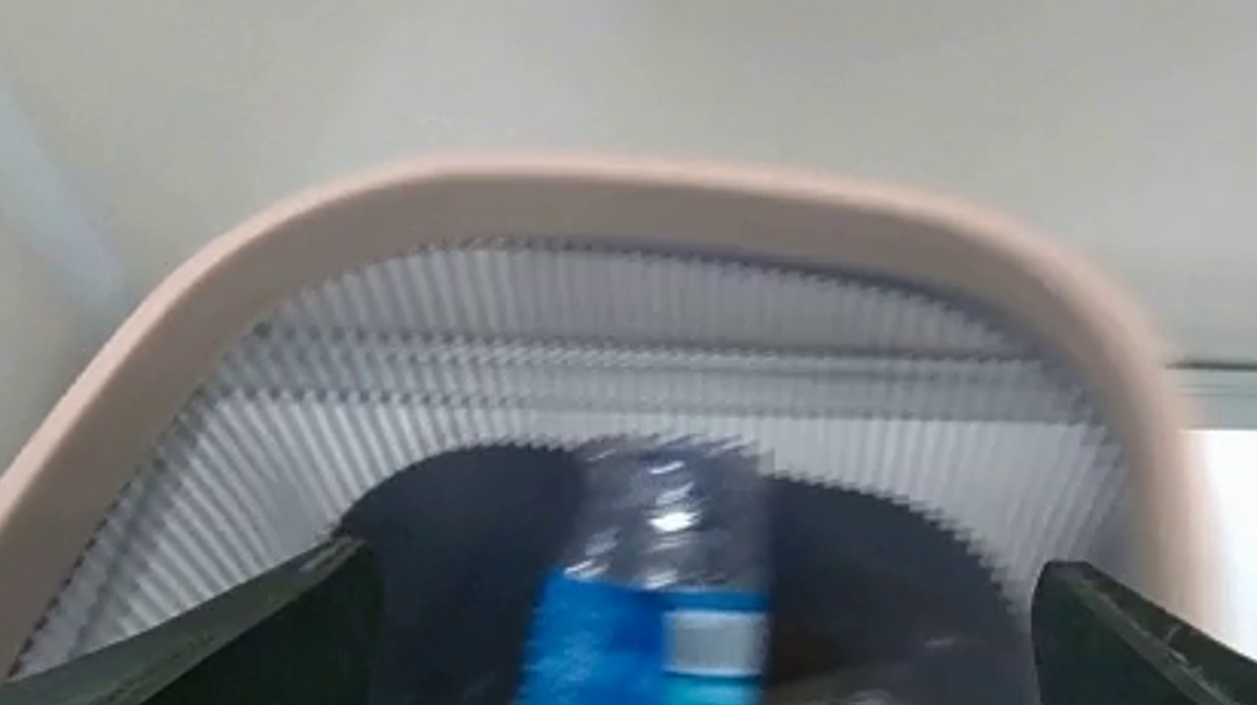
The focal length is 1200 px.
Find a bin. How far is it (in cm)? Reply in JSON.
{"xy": [904, 343], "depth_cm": 32.8}
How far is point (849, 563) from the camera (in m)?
0.40
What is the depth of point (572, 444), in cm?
38.3
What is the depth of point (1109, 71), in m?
0.52
